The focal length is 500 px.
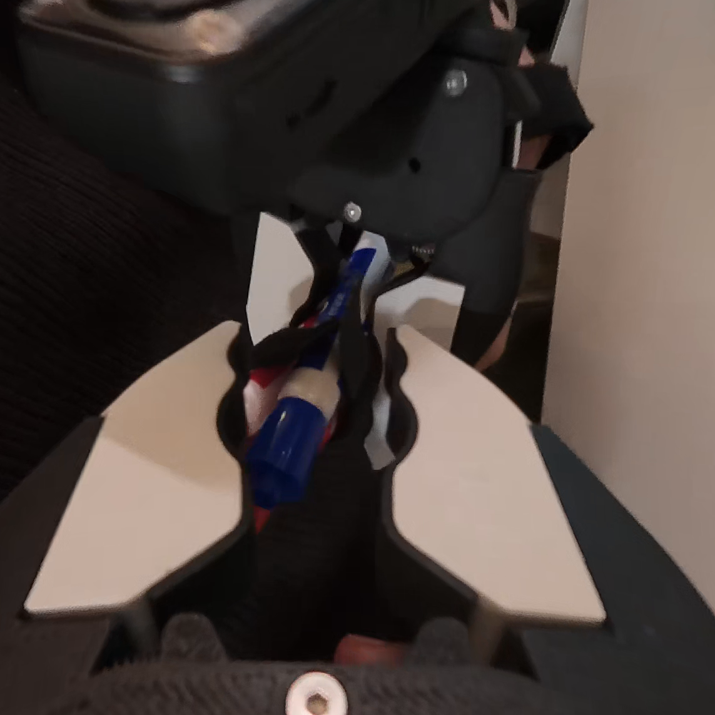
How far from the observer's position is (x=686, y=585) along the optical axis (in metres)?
0.070

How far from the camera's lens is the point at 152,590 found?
62 mm

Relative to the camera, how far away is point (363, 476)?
259 mm

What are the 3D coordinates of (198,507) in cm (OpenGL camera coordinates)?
(-2.5, -2.3, -7.4)

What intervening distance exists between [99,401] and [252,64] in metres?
0.202

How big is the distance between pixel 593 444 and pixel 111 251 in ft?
0.776

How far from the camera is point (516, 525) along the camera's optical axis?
0.077 metres

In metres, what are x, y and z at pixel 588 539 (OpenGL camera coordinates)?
(0.033, -0.027, -0.076)

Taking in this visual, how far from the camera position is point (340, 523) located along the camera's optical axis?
24.5 centimetres

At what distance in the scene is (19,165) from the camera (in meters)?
0.207

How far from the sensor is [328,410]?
0.141 m

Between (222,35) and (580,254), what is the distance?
0.260m

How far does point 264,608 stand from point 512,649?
0.190 m

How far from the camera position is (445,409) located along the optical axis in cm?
9.9

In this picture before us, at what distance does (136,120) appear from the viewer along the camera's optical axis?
0.065 meters

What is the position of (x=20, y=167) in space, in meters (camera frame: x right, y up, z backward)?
(-0.147, 0.082, -0.207)

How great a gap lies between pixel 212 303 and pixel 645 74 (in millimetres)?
307
